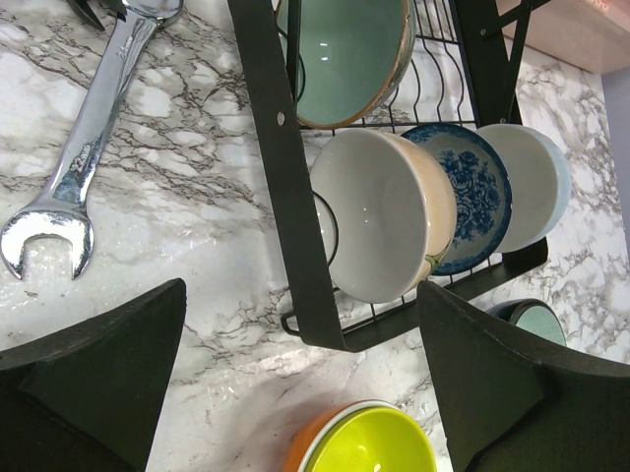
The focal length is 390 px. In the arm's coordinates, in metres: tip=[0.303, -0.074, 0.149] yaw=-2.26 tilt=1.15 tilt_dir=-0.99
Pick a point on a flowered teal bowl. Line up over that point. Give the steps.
Flowered teal bowl: pixel (349, 54)
Where the gripper would land: (196, 299)
Error right in the picture ≈ 0.079 m
Error up in the picture ≈ 0.174 m
Picture right, in the arm's axes = (cos(yaw), sin(yaw)) = (cos(-2.26), sin(-2.26)) = (-0.636, -0.772)
Picture up, in the arm's axes = (-sin(yaw), cos(yaw)) = (0.772, -0.636)
Move = error right × picture right + error up × picture up = 0.079 × (-0.636, -0.772) + 0.174 × (0.772, -0.636) = (0.084, -0.172) m
Goal = tip + move = (0.303, -0.074) + (0.084, -0.172) = (0.387, -0.246) m
Distance to move = √(0.084² + (-0.172)²) = 0.191 m
Lined up before the move (within 0.02 m)? 0.191 ≥ 0.02, so no
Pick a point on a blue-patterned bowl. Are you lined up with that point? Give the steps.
Blue-patterned bowl: pixel (468, 197)
Where the gripper would land: (196, 299)
Error right in the picture ≈ 0.197 m
Error up in the picture ≈ 0.085 m
Picture right, in the arm's axes = (cos(yaw), sin(yaw)) = (cos(-2.26), sin(-2.26)) = (-0.636, -0.772)
Picture up, in the arm's axes = (-sin(yaw), cos(yaw)) = (0.772, -0.636)
Move = error right × picture right + error up × picture up = 0.197 × (-0.636, -0.772) + 0.085 × (0.772, -0.636) = (-0.060, -0.206) m
Goal = tip + move = (0.303, -0.074) + (-0.060, -0.206) = (0.243, -0.280) m
Distance to move = √((-0.060)² + (-0.206)²) = 0.215 m
Lined up (within 0.02 m)? 0.215 ≥ 0.02, so no
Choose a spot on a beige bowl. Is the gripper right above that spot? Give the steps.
Beige bowl: pixel (379, 217)
Where the gripper would land: (196, 299)
Error right in the picture ≈ 0.111 m
Error up in the picture ≈ 0.059 m
Picture right, in the arm's axes = (cos(yaw), sin(yaw)) = (cos(-2.26), sin(-2.26)) = (-0.636, -0.772)
Picture up, in the arm's axes = (-sin(yaw), cos(yaw)) = (0.772, -0.636)
Move = error right × picture right + error up × picture up = 0.111 × (-0.636, -0.772) + 0.059 × (0.772, -0.636) = (-0.025, -0.123) m
Goal = tip + move = (0.303, -0.074) + (-0.025, -0.123) = (0.278, -0.197) m
Distance to move = √((-0.025)² + (-0.123)²) = 0.126 m
Lined up (within 0.02 m)? 0.126 ≥ 0.02, so no
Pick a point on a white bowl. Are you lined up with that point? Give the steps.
White bowl: pixel (532, 188)
Where the gripper would land: (196, 299)
Error right in the picture ≈ 0.249 m
Error up in the picture ≈ 0.095 m
Picture right, in the arm's axes = (cos(yaw), sin(yaw)) = (cos(-2.26), sin(-2.26)) = (-0.636, -0.772)
Picture up, in the arm's axes = (-sin(yaw), cos(yaw)) = (0.772, -0.636)
Move = error right × picture right + error up × picture up = 0.249 × (-0.636, -0.772) + 0.095 × (0.772, -0.636) = (-0.085, -0.253) m
Goal = tip + move = (0.303, -0.074) + (-0.085, -0.253) = (0.218, -0.327) m
Distance to move = √((-0.085)² + (-0.253)²) = 0.267 m
Lined up (within 0.02 m)? 0.267 ≥ 0.02, so no
